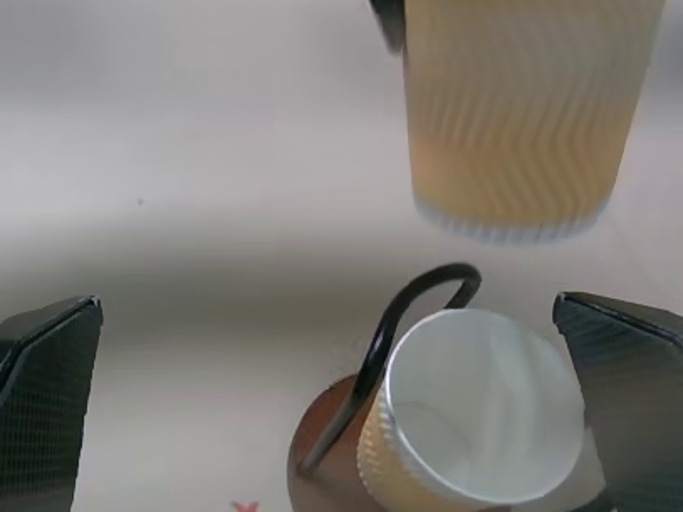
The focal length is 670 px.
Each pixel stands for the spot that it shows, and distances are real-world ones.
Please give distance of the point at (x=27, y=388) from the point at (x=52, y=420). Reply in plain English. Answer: Approximately 0.9 cm.
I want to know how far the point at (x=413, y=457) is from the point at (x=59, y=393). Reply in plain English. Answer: ~16.7 cm
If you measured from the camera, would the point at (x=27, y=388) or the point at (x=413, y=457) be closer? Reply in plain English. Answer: It looks like the point at (x=27, y=388) is nearer.
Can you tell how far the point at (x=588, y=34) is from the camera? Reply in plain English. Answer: Estimated at 14.8 cm.
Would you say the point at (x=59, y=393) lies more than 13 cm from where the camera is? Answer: No.
